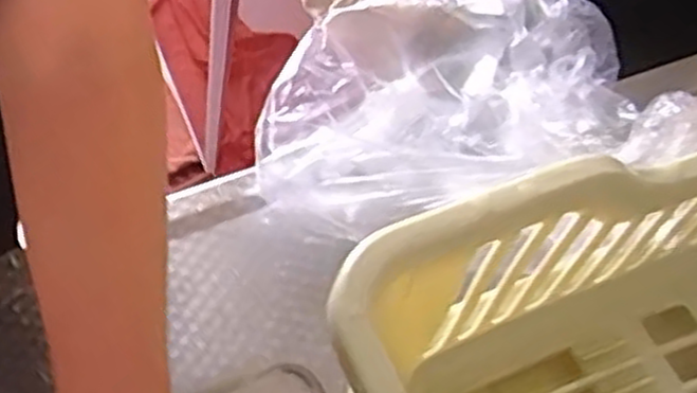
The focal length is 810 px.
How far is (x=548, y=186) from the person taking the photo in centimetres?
32.7

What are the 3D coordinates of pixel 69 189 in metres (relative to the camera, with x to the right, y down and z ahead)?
(-0.124, -0.003, 0.344)

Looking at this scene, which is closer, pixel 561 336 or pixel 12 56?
pixel 12 56

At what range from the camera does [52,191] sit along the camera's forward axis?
1.132 ft

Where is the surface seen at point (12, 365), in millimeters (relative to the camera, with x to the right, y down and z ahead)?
(-189, 96, 433)

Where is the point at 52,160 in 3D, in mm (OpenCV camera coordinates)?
(-130, -16, 340)

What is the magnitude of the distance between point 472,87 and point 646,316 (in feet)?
0.527

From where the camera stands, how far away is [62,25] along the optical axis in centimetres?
31.8

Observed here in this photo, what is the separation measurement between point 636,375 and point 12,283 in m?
0.340

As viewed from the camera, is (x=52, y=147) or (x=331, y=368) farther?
(x=331, y=368)

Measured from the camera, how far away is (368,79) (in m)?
0.516

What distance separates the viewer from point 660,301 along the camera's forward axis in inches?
18.82

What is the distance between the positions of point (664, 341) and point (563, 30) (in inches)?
7.78

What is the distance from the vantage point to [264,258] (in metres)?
0.492

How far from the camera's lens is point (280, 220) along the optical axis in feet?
1.663

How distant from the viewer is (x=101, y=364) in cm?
35.8

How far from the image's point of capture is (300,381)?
1.533 feet

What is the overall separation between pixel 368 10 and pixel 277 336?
0.206 metres

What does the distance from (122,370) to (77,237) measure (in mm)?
63

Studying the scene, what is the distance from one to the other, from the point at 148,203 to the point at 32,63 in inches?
3.18
